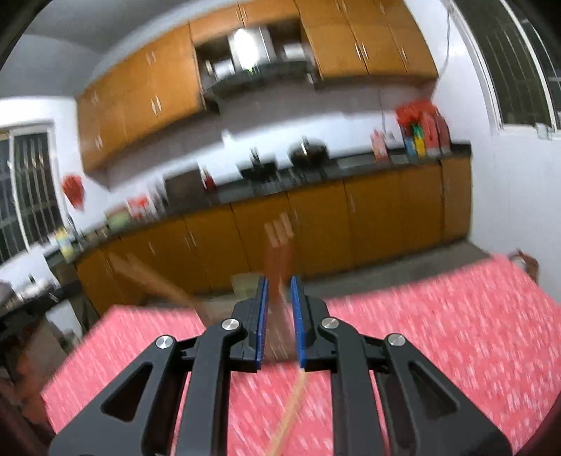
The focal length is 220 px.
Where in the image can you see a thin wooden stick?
(291, 417)

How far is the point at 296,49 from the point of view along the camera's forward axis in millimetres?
1498

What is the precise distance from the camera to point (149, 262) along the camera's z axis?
5.291ft

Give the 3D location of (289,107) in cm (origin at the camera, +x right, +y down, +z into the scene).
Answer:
(8.1, -105.4, 169.7)

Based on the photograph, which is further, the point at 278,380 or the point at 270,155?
the point at 270,155

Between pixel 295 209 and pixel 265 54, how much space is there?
1.263 metres

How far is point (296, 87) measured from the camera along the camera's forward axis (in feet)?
5.360

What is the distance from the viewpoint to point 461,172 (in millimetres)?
1209

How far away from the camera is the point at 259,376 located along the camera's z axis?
302mm

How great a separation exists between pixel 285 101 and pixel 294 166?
2.080ft

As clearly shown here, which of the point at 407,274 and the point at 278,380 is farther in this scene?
the point at 407,274

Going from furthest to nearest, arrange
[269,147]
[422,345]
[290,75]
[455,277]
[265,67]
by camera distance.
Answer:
[269,147], [290,75], [265,67], [455,277], [422,345]

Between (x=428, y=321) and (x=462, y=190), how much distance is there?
1.582 m

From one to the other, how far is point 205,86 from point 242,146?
0.653 m

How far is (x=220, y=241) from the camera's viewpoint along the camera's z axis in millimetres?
1503

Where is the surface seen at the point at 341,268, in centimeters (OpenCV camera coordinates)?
(45.0, 30.1, 153.4)

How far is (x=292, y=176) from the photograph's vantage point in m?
1.525

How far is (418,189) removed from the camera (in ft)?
4.263
